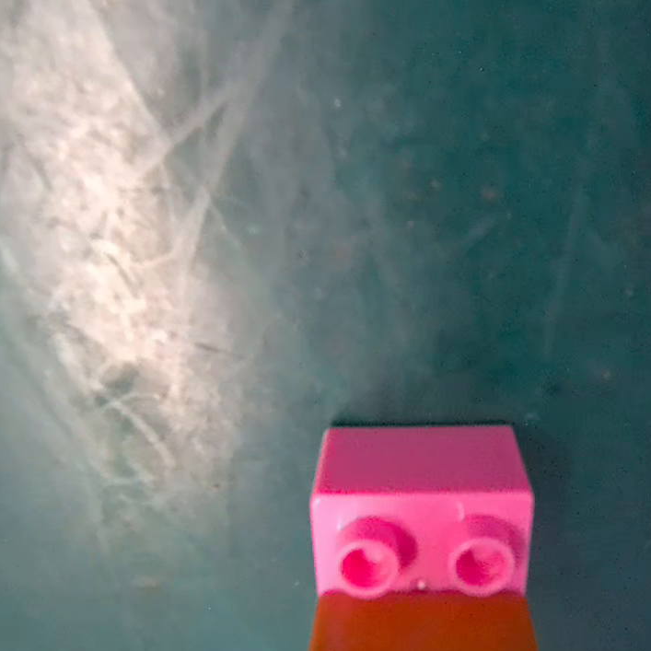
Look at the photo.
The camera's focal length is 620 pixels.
The lego at column 419, row 494 is approximately 3.2 centimeters in width.
